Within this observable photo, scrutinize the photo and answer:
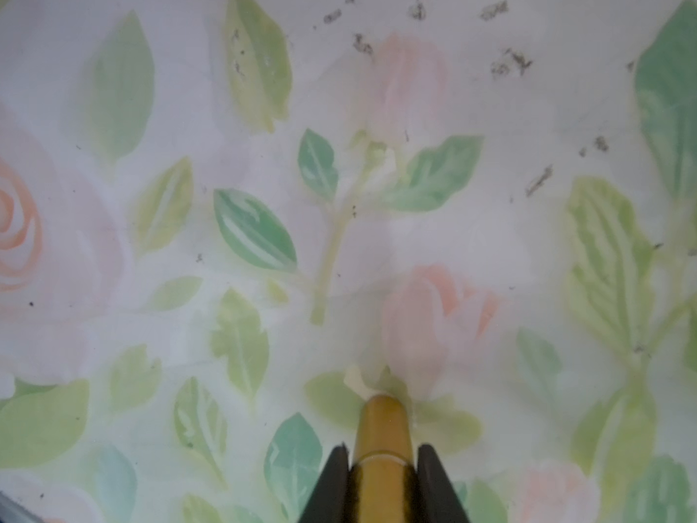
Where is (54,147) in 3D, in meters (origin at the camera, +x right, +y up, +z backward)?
(-0.107, 0.039, -0.134)

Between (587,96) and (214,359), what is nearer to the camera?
(587,96)

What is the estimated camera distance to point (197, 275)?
12.9cm

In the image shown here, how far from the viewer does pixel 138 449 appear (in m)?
0.140

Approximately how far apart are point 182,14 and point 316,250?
8.7 centimetres

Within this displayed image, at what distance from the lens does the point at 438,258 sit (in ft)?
0.367

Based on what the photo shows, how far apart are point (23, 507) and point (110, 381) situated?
0.072 metres

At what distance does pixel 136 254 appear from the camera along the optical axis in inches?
5.20

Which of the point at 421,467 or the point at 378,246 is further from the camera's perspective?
the point at 378,246

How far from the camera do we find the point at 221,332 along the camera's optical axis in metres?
0.129

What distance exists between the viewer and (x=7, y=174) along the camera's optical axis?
13.8 cm

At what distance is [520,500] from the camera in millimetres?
114

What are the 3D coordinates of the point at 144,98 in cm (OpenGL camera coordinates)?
(-7.1, 5.3, -12.6)

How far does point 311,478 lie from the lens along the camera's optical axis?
128 mm

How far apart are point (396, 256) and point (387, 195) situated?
0.020 m

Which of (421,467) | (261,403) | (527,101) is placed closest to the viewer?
(421,467)

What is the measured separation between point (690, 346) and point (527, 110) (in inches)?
3.64
